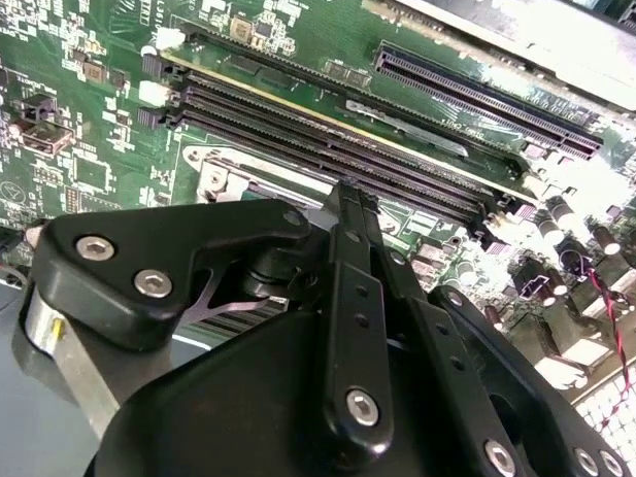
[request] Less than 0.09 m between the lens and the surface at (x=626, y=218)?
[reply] No
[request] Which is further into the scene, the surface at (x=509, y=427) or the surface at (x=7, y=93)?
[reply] surface at (x=7, y=93)
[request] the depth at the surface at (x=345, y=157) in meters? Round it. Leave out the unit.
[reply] 0.17
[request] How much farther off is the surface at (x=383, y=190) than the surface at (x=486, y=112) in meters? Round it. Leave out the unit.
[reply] 0.03
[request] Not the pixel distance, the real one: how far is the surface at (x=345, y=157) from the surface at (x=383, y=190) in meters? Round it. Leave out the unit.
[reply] 0.02
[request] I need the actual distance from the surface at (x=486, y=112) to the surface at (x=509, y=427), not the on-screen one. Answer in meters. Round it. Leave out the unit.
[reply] 0.10
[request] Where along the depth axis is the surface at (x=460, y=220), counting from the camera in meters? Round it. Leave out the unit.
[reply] 0.18
